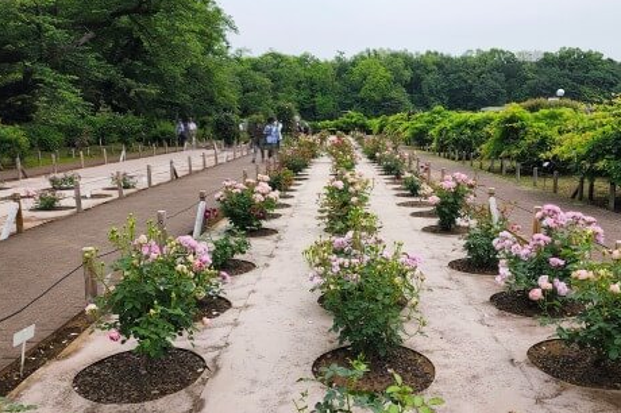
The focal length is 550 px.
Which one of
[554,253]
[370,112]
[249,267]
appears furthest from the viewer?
[370,112]

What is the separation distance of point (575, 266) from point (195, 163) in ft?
86.7

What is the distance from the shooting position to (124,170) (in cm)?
2505

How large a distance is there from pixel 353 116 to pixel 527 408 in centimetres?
6142

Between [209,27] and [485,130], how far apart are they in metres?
24.6

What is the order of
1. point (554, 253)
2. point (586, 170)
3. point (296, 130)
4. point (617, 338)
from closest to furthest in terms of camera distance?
1. point (617, 338)
2. point (554, 253)
3. point (586, 170)
4. point (296, 130)

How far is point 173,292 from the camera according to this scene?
15.2 ft

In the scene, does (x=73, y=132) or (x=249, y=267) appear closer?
(x=249, y=267)

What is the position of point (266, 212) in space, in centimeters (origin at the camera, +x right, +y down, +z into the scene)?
(-89, 13, 1143)

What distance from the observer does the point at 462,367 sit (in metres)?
4.83

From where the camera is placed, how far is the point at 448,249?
9.36 metres

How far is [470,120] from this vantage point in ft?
92.0

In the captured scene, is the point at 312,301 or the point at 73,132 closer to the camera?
the point at 312,301

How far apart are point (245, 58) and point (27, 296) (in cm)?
7043

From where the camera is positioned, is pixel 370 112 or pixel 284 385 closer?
pixel 284 385

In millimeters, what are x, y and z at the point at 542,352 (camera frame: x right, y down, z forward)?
(2185, 1382, 5066)

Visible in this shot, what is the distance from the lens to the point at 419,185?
1542 cm

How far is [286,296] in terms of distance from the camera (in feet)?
23.0

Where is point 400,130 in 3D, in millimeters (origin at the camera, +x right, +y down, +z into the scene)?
(6983, -5900, 42828)

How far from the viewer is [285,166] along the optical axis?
19.6m

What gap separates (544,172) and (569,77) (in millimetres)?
64207

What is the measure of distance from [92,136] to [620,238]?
104 feet

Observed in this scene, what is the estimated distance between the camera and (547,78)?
76.8 m
